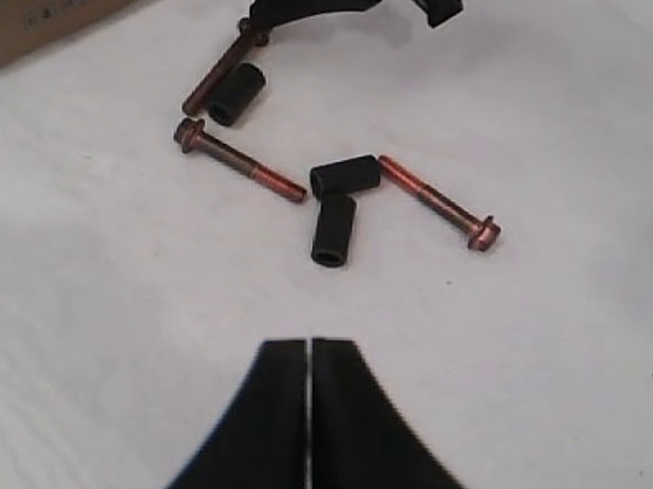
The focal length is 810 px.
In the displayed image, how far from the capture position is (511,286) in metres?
0.41

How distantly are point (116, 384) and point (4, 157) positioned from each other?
13.0cm

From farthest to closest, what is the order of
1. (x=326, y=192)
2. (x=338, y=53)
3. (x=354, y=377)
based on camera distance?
(x=338, y=53)
(x=326, y=192)
(x=354, y=377)

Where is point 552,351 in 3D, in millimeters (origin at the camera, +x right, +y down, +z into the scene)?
(108, 51, 401)

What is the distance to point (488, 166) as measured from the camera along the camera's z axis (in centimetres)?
44.3

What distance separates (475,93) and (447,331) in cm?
14.7

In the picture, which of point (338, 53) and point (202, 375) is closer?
point (202, 375)

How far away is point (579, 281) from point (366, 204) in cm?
11.4

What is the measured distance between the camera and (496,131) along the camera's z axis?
0.45 metres

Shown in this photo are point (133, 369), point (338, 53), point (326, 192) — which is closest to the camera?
point (133, 369)

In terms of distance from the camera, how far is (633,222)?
44.2 cm

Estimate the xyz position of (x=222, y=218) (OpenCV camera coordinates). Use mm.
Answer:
(-52, -13, 404)

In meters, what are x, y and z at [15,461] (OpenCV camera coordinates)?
(-0.127, 0.089, 0.341)

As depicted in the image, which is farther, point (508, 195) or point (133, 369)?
point (508, 195)

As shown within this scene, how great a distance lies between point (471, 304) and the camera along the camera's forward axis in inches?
15.94

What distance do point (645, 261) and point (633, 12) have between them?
0.18 m

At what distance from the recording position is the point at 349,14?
0.48 meters

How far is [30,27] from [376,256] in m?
0.21

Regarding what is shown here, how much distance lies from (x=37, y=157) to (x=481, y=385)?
0.794 feet

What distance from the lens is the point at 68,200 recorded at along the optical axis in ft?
1.29

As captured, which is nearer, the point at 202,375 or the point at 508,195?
the point at 202,375

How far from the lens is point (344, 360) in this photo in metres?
0.11

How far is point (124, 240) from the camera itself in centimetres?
39.1
